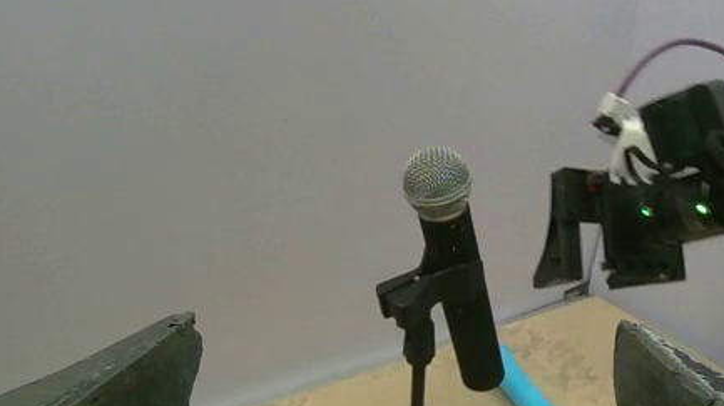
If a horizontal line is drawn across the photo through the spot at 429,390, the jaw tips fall above it.
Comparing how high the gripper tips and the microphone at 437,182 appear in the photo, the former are lower.
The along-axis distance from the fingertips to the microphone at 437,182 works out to 28 cm.
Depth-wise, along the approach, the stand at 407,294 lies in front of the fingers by 23 cm.
